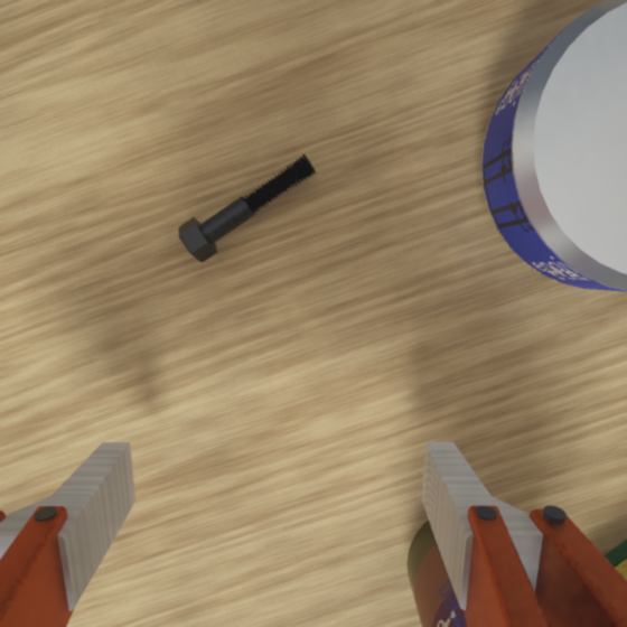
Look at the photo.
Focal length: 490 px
Along the gripper's pointing direction, the bolt lies ahead of the fingertips by 36 millimetres.
The distance separating point (x=335, y=355) from the fingertips is 48 millimetres.
Measured along the approach axis, the fingertips are short of point (x=383, y=371) by 36 millimetres.
Along where the gripper points, the separation between its tips and point (x=149, y=279) is 42 millimetres.
The lateral offset of the bolt from the gripper fingertips is 14 millimetres left.
